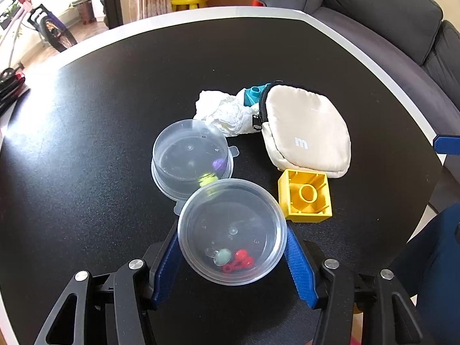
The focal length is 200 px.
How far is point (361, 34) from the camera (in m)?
0.46
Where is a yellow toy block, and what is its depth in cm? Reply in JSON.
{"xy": [305, 194], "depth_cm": 12.6}
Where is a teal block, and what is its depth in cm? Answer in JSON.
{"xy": [253, 93], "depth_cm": 15.8}
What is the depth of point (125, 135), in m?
0.15
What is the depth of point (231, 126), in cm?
14.1
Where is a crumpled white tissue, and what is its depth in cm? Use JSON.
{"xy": [221, 112], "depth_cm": 13.4}
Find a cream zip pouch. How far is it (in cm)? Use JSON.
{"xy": [305, 132], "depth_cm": 13.5}
